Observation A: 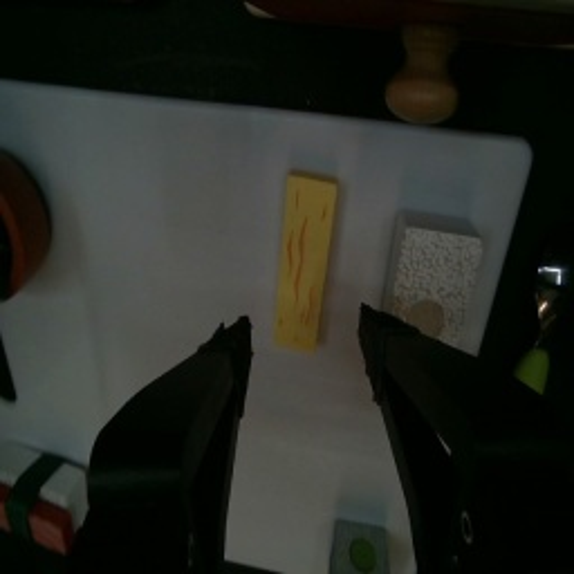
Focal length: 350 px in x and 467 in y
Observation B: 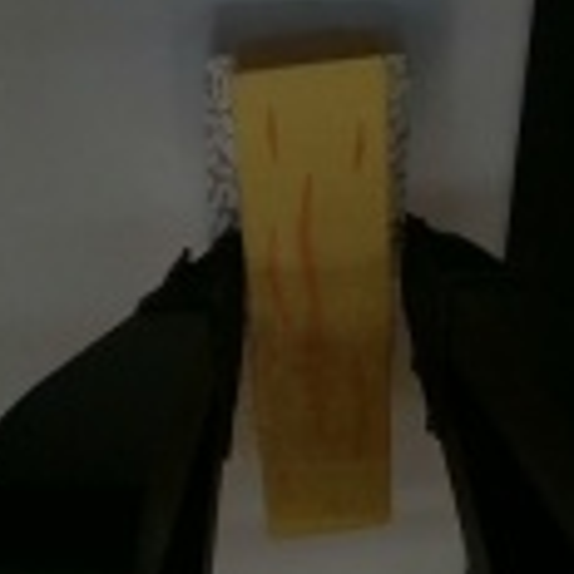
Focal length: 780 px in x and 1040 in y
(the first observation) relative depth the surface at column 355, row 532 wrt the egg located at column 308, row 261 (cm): 6
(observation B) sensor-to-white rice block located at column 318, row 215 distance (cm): 13
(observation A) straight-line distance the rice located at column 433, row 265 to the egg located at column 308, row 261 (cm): 6
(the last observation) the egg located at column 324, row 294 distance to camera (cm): 14
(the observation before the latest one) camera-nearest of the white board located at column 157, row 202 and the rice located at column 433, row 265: rice
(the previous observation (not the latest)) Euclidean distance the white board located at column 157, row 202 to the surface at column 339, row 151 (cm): 11
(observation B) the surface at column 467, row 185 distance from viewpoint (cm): 17
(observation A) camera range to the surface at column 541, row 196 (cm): 17
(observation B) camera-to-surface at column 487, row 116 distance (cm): 16
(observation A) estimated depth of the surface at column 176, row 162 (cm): 20
